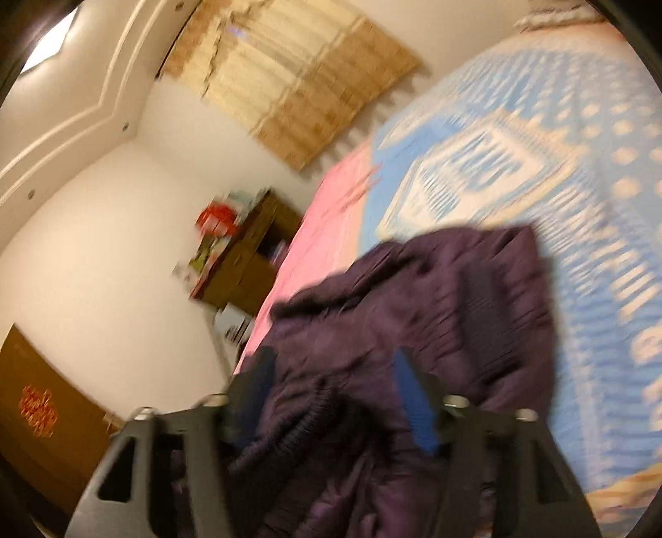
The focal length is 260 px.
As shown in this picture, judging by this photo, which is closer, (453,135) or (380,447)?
(380,447)

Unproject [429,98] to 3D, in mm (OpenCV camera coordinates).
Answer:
(391, -757, 779)

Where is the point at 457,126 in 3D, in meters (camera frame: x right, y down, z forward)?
(0.287, -0.363, 0.452)

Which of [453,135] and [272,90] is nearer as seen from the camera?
[453,135]

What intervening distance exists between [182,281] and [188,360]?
0.66 meters

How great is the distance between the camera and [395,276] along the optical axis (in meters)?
0.29

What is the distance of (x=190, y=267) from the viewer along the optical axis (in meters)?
1.75

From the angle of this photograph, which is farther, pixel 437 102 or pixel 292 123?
pixel 292 123

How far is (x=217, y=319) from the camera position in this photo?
183.7cm

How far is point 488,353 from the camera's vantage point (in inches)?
5.68

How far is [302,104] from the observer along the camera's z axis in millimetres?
1614

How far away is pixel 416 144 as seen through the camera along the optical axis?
582 millimetres

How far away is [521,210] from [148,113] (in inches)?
124.93

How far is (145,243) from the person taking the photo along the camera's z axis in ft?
5.70

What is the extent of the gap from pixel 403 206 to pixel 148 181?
2667 mm

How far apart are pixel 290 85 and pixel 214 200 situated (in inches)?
49.37

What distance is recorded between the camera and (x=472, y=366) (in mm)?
148

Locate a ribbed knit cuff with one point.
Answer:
(297, 418)
